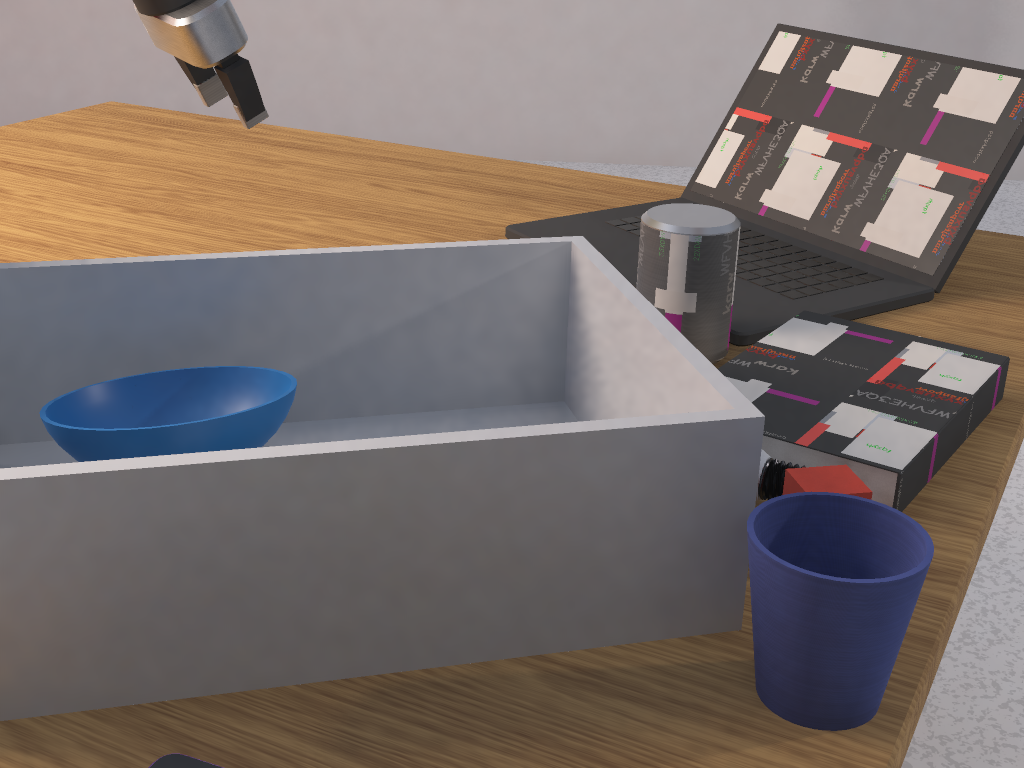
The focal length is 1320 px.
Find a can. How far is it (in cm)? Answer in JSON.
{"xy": [691, 271], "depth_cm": 96.7}
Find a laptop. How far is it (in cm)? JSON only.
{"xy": [839, 177], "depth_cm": 127.3}
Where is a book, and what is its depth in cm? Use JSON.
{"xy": [867, 399], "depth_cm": 87.4}
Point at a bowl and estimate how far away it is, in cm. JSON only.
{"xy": [170, 407], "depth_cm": 79.9}
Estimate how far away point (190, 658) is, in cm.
60.5
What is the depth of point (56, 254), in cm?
121.5
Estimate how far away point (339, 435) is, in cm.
87.0
